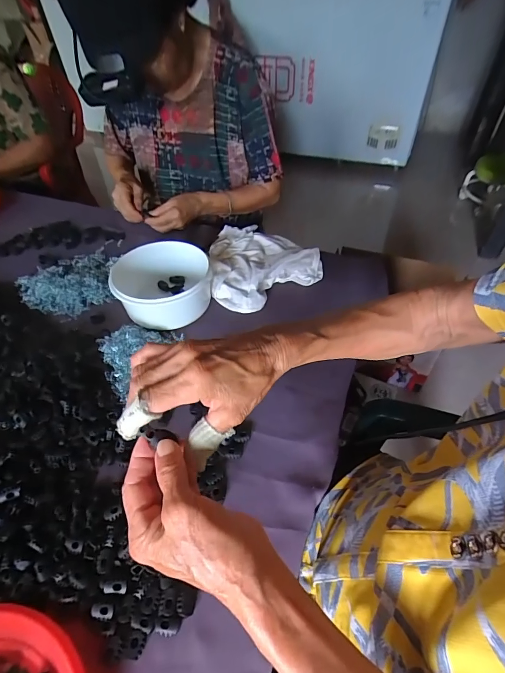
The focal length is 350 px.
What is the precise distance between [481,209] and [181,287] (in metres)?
1.82

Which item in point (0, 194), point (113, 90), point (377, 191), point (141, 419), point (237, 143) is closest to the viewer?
point (141, 419)

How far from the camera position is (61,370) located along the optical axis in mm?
485

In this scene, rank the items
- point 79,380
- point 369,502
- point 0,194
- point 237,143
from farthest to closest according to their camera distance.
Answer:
point 0,194, point 237,143, point 79,380, point 369,502

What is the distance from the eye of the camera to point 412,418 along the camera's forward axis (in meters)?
0.48

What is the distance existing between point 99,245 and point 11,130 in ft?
1.95

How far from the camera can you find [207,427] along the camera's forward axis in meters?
0.26

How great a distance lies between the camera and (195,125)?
0.76m

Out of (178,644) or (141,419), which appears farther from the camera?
(178,644)

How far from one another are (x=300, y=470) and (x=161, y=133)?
75.3 cm

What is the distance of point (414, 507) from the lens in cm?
29.6

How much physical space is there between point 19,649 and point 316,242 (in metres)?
2.36

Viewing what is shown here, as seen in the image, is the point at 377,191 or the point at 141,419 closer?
the point at 141,419

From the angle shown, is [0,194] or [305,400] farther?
[0,194]

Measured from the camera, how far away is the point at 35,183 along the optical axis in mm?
1174

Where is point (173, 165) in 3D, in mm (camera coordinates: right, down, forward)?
(-182, -394, 831)

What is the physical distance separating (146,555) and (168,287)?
50.7 cm

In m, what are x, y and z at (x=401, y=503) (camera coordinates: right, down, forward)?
(0.146, 0.165, 0.337)

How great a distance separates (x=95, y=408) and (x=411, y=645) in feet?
1.35

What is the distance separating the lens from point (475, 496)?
248mm

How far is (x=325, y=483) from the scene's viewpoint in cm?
41.0

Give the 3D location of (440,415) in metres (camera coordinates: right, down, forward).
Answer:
(0.256, 0.110, 0.474)

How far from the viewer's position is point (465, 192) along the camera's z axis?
190.4 cm
